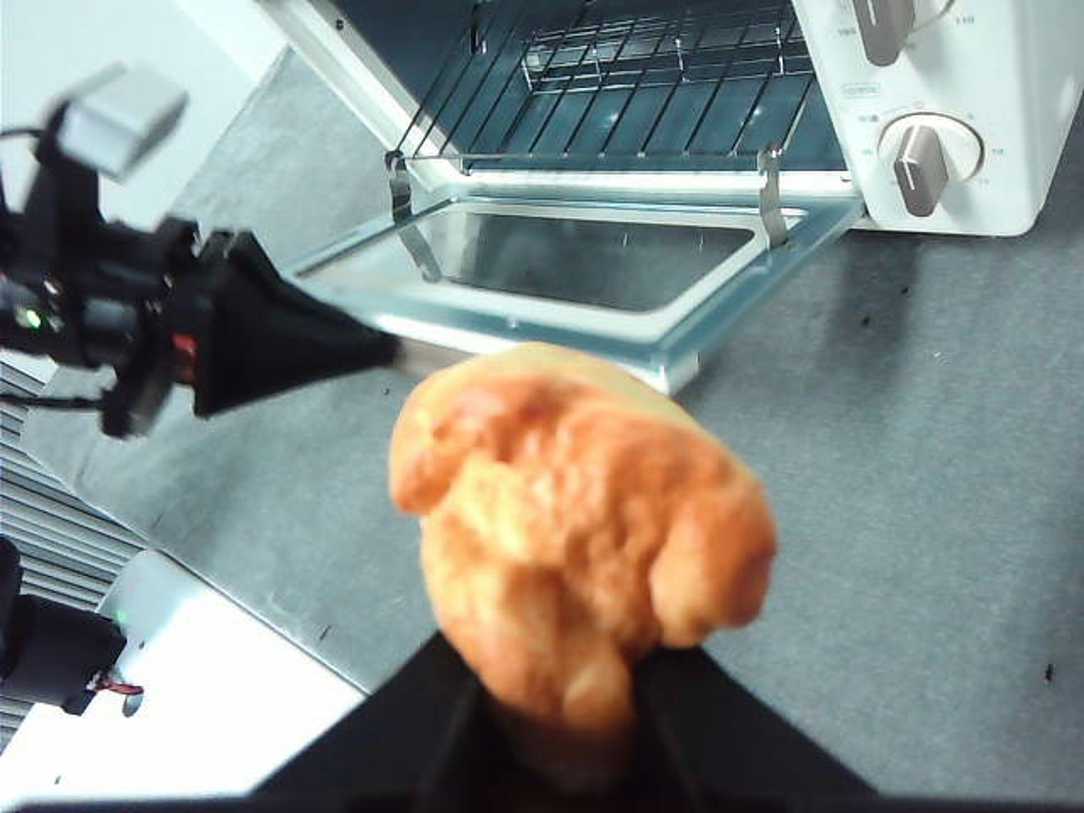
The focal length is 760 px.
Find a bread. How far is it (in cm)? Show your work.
Location: (597, 532)
Edges: (402, 410), (672, 646)
Apparent span = sqrt((672 - 402)**2 + (646 - 410)**2) = 359 px
Real span ~ 4.3 cm
Distance = focal length * real span / apparent span = 760 * 4.3 / 359 = 9.1 cm
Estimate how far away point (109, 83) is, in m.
0.32
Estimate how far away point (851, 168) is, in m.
0.32
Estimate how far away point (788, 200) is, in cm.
36.5
